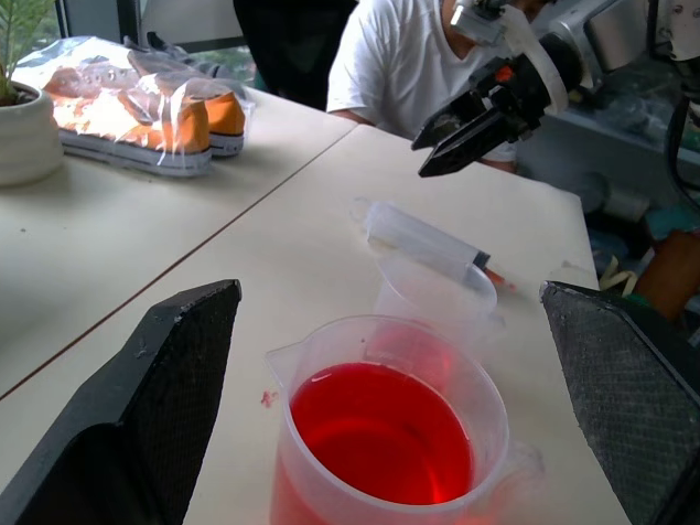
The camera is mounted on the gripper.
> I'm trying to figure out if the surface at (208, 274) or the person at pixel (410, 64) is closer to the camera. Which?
the surface at (208, 274)
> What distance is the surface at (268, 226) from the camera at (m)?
0.435 m
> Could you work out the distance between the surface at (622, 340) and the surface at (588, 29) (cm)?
33.6 cm
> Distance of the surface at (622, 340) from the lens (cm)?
7.1 cm
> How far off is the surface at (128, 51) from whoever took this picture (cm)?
46.9 cm
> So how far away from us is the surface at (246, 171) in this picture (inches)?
20.4 in
